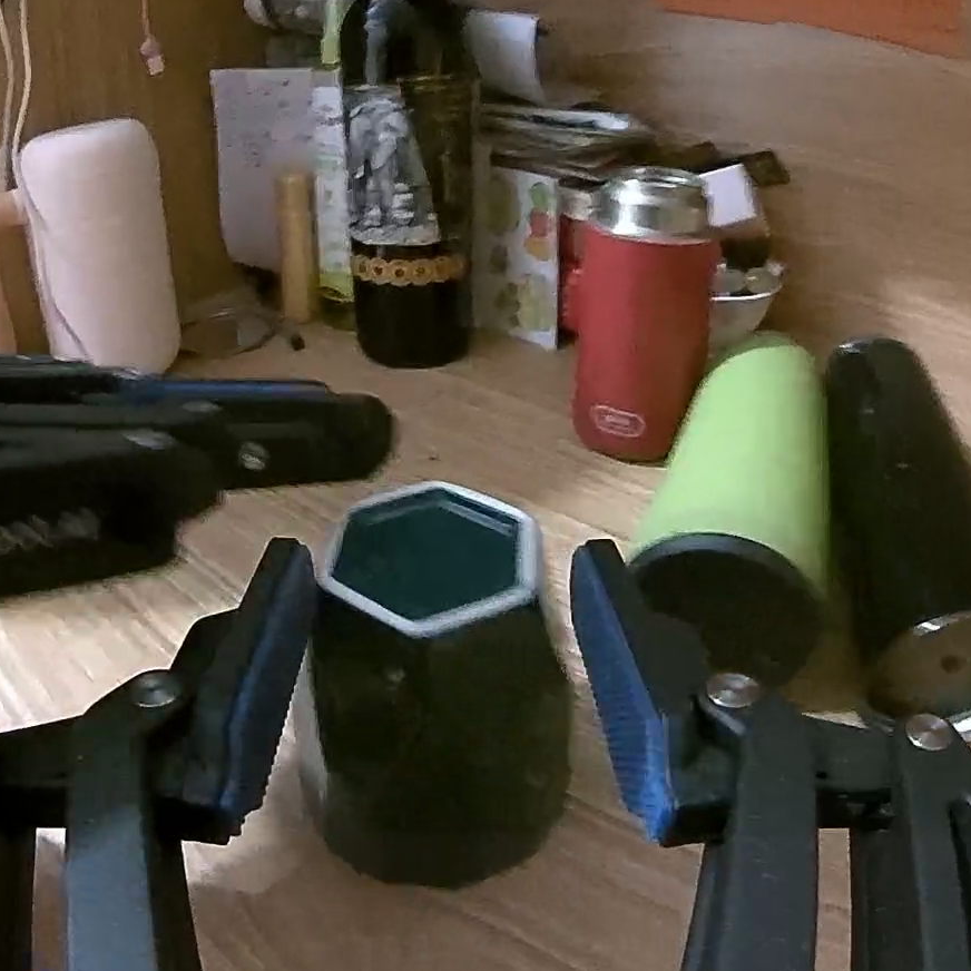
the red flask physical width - 0.061 m
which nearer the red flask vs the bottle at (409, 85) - the red flask
